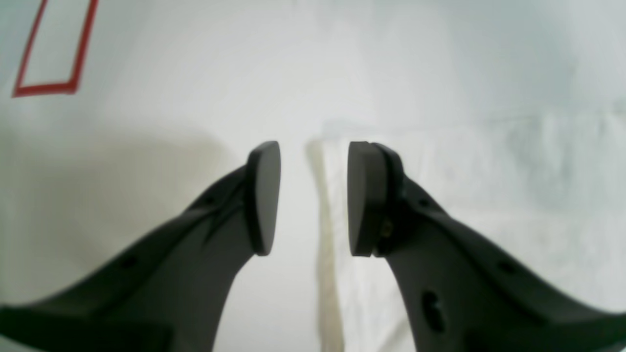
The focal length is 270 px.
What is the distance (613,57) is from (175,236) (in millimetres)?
274

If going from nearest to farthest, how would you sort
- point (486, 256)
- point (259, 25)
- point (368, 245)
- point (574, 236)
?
point (486, 256), point (368, 245), point (574, 236), point (259, 25)

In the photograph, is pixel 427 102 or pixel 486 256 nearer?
pixel 486 256

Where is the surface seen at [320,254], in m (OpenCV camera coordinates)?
(0.001, 0.053, 0.188)

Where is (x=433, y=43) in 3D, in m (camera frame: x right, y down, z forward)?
(0.083, -0.098, 0.192)

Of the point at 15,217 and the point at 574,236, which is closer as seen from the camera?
the point at 574,236

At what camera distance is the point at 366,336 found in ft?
0.58

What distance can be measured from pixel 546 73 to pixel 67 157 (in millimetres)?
391

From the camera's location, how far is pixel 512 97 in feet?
0.59

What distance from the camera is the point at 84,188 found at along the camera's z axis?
0.23m

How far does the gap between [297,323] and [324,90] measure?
0.17 m

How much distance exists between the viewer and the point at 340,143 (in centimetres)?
19.5

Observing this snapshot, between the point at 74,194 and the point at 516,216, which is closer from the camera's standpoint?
the point at 516,216

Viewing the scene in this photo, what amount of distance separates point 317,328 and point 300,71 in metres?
0.19

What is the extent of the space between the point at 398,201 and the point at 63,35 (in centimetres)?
36.2

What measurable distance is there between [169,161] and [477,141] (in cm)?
23.4

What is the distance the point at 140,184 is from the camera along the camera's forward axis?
0.725 ft

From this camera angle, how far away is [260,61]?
0.706 ft

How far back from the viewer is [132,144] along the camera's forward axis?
0.23 meters

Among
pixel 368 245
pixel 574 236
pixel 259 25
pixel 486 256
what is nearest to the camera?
pixel 486 256

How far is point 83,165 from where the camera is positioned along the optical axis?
0.23 m

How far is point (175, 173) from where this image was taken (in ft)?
0.71

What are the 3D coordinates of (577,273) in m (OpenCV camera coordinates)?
(0.161, 0.059, 0.162)
